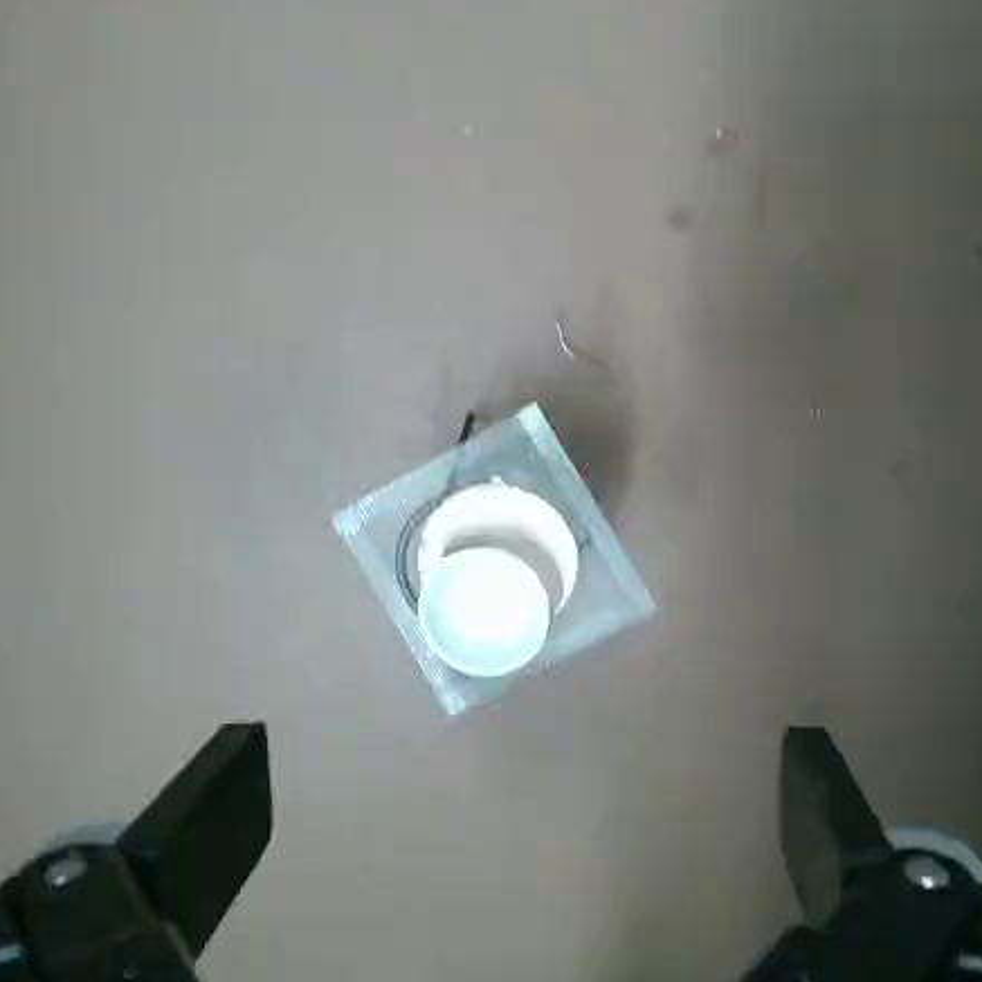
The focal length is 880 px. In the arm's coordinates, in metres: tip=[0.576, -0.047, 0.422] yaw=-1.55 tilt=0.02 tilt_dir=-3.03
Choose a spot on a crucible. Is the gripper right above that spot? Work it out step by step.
Crucible: pixel (488, 580)
Going straight down, the gripper lands at: (569, 472)
Offset right in the picture: about -0.040 m
Offset up in the picture: about -0.052 m
Picture right, in the arm's axes = (cos(yaw), sin(yaw)) = (cos(-1.55), sin(-1.55)) = (0.021, -1.000)
Picture up, in the arm's axes = (-sin(yaw), cos(yaw)) = (1.000, 0.021)
Move = offset right * picture right + offset up * picture up = -0.040 * (0.021, -1.000) + (-0.052) * (1.000, 0.021) = (-0.053, 0.039) m
Target = tip + move = (0.576, -0.047) + (-0.053, 0.039) = (0.523, -0.008) m
Distance to move = sqrt((-0.053)^2 + 0.039^2) = 0.066 m
Lined up (within 0.02 m)? 0.066 >= 0.02, so no
